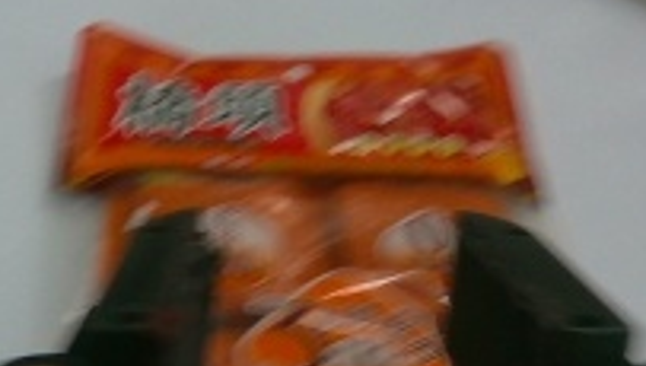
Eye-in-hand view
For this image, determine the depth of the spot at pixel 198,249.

9.5 cm

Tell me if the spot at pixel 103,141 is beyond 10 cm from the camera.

Yes

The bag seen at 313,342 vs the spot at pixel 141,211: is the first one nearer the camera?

Yes

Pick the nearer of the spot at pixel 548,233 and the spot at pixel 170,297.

The spot at pixel 170,297

